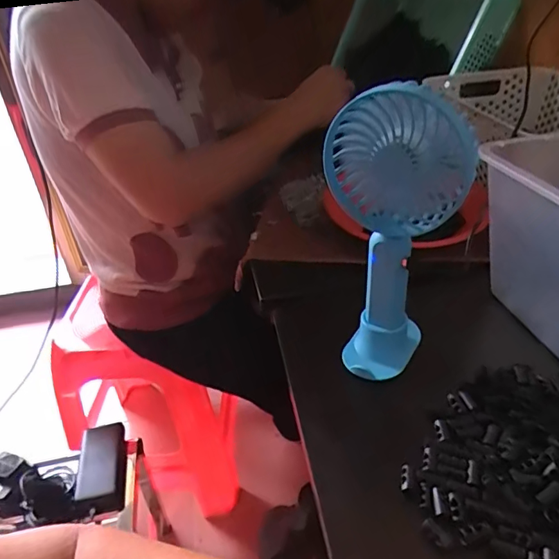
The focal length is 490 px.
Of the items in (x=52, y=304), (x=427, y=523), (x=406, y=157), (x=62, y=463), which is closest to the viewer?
(x=427, y=523)

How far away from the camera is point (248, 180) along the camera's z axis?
2.378 ft

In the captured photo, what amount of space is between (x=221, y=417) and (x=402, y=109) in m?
0.819

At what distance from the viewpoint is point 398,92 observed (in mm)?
311

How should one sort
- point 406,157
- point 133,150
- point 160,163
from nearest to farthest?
point 406,157
point 133,150
point 160,163

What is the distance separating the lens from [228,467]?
1.043m

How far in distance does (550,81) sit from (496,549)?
727mm

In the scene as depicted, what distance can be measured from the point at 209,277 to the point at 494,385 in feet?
1.674

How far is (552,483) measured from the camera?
0.985ft

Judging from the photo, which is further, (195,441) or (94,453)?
(195,441)

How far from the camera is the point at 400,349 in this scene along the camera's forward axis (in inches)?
16.13

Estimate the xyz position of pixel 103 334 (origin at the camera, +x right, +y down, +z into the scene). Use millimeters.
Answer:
(-327, 102, 904)

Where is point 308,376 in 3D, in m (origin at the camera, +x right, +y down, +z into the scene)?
(0.041, 0.136, 0.683)

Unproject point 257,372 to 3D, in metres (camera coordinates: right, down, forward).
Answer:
(-0.038, 0.166, 0.869)

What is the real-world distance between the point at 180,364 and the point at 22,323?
1.107 m

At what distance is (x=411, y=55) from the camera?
1.090 meters

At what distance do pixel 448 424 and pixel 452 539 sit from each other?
0.084 m

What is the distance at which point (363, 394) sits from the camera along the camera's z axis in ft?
2.214

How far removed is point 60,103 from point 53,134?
0.136 metres

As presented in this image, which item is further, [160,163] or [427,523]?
[160,163]

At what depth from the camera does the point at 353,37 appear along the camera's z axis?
3.651ft

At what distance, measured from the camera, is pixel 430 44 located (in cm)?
100.4

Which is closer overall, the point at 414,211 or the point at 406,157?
the point at 406,157
